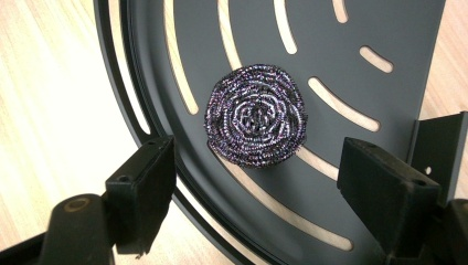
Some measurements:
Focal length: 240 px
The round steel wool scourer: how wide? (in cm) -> 5.5
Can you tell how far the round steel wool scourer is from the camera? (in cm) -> 12.8
